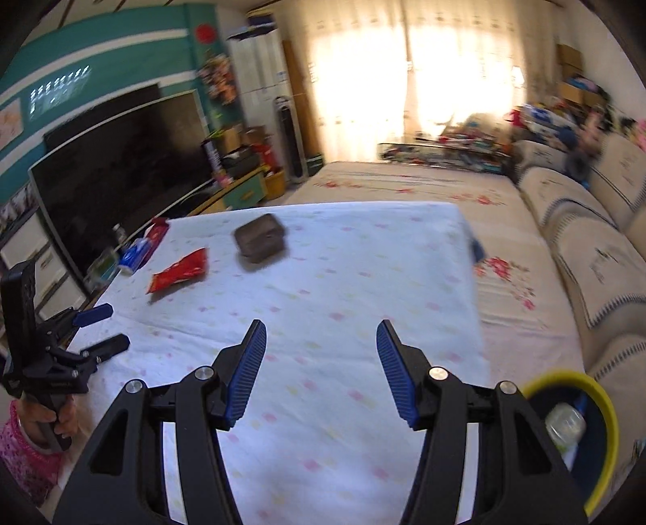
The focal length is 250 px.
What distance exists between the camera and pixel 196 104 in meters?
1.561

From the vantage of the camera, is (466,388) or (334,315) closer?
(466,388)

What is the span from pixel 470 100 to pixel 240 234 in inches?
103.43

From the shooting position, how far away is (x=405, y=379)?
0.075 m

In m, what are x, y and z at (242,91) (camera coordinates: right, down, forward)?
(-0.785, -1.730, 1.966)

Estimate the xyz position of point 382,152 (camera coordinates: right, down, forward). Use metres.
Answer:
(0.622, -1.120, 2.259)

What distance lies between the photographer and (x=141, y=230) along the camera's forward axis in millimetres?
1409

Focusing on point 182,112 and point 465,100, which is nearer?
point 182,112

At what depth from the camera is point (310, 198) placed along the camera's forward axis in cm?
176.4

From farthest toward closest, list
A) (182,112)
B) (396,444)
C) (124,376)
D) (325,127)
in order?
(325,127)
(182,112)
(124,376)
(396,444)

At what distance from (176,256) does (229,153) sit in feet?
5.982

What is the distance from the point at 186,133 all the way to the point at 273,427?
2.124 meters

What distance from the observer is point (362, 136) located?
2440mm

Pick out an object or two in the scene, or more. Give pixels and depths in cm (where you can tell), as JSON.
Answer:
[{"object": "red snack wrapper", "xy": [180, 271], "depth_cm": 34.1}, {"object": "empty brown plastic tray", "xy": [261, 238], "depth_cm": 33.2}, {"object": "green-labelled bottle", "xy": [565, 424]}, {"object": "large TV", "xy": [121, 170], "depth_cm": 117.6}, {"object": "yellow-rimmed bin", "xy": [606, 408]}]

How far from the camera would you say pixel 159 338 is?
10.00 inches

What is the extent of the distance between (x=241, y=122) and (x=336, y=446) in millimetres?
2440

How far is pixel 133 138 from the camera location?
118.5cm

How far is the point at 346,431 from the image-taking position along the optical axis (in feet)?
0.518
